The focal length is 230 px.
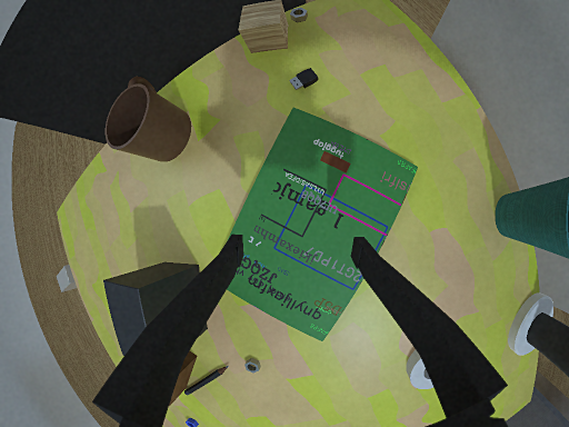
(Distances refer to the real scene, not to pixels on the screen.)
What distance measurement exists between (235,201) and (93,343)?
238.8 centimetres

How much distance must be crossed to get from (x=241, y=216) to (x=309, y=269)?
0.271 feet

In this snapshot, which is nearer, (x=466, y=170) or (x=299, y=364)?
(x=466, y=170)

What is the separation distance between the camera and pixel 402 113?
0.20 m

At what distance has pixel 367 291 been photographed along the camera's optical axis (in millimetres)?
206

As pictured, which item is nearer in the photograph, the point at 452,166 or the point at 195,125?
the point at 452,166

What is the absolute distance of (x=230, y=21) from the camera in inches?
15.89

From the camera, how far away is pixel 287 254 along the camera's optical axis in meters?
0.21

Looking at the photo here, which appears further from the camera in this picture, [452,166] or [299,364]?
[299,364]

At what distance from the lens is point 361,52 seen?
0.661 feet

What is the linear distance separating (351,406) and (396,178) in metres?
0.28

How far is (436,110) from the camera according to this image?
18.8cm

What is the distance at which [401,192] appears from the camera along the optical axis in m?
0.19

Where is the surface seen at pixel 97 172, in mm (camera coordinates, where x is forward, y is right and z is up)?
(277, -304, 66)

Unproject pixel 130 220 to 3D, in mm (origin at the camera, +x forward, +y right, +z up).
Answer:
(260, -209, -10)

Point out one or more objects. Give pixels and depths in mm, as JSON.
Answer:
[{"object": "nut", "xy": [250, 367], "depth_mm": 226}, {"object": "cube", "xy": [263, 27], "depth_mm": 179}, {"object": "pencil", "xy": [206, 380], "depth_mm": 234}, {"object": "mug", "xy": [157, 126], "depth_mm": 185}, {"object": "cup", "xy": [528, 216], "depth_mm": 118}, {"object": "box", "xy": [145, 297], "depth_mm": 151}]

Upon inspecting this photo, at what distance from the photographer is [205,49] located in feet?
1.49

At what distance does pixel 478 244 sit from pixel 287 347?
23.9 centimetres
